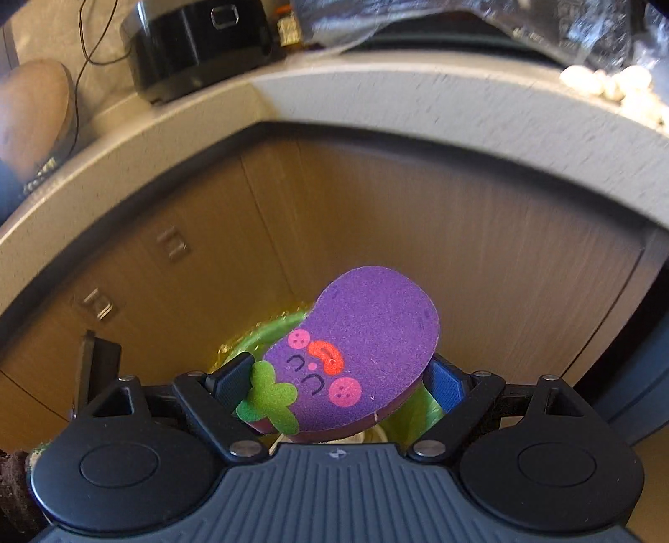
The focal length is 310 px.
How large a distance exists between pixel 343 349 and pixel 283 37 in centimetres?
59.1

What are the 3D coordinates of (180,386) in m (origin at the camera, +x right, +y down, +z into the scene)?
(-0.047, 0.031, 0.079)

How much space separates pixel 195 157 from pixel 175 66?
0.906 ft

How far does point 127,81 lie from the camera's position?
1.758ft

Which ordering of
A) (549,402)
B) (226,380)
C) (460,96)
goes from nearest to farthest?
1. (549,402)
2. (226,380)
3. (460,96)

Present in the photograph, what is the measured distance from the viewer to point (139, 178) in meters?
0.24

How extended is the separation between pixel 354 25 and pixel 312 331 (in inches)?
15.30

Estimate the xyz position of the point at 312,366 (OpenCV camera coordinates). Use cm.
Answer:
(-1.1, 3.2, 11.5)

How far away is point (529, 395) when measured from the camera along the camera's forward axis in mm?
77

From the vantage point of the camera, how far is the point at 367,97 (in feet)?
0.65

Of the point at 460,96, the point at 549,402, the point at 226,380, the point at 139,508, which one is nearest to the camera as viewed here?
the point at 139,508

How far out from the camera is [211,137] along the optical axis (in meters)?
0.27

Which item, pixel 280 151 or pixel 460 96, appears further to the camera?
pixel 280 151

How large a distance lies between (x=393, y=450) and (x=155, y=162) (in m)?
0.30

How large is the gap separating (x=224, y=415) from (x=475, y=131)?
7.60 inches

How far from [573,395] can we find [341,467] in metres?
0.07

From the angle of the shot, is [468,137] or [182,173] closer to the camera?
[468,137]

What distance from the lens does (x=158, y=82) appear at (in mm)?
394

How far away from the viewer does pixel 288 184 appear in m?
0.37

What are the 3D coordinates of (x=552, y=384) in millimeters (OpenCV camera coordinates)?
(65, 32, 75)

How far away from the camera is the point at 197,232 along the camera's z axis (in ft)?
1.11

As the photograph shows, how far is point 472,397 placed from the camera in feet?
0.25

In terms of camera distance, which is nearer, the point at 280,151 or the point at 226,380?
the point at 226,380
